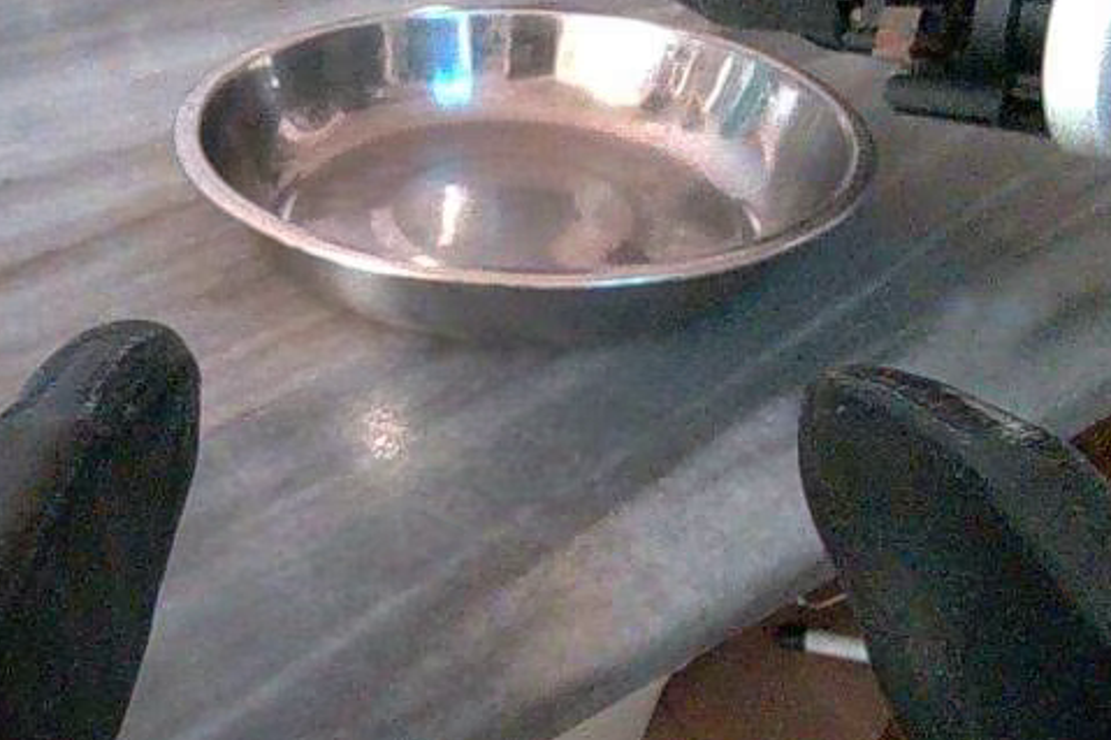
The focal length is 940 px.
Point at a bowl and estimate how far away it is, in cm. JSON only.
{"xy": [485, 172], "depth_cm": 24.8}
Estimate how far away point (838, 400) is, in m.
0.10
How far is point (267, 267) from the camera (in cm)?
21.2
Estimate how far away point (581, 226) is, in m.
0.23
